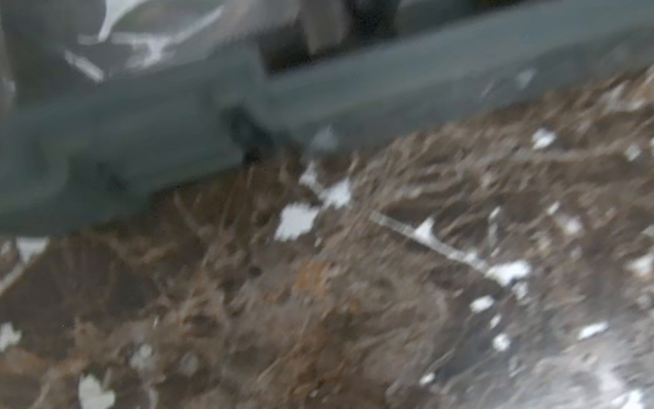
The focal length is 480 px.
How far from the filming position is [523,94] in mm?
120

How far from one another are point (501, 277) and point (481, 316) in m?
0.011

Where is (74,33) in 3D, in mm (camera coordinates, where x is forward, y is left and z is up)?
(135, 61, 39)

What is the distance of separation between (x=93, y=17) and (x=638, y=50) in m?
0.137

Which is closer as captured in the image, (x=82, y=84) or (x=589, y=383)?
(x=589, y=383)

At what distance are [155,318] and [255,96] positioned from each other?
7.0 centimetres

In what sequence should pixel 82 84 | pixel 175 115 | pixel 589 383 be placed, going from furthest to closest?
1. pixel 82 84
2. pixel 589 383
3. pixel 175 115

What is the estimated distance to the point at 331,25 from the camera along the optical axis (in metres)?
0.104

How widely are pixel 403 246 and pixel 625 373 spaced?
0.216 ft

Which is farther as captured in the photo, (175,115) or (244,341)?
(244,341)

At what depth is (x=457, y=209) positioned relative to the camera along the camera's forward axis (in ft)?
0.397

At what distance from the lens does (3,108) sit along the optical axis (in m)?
0.134

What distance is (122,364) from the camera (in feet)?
0.406

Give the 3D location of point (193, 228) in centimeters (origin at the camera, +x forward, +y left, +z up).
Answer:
(12.7, 3.2, -0.6)

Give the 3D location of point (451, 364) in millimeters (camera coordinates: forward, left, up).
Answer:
(115, -32, -38)

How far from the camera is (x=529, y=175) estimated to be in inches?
4.73

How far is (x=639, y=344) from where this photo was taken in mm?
111

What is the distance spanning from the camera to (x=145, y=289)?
126 mm

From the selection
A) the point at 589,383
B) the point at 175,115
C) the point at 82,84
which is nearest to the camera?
the point at 175,115

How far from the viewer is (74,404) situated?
0.405 feet

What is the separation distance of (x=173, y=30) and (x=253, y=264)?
5.9cm

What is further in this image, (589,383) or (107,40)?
(107,40)

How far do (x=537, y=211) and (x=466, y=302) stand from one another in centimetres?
2.9
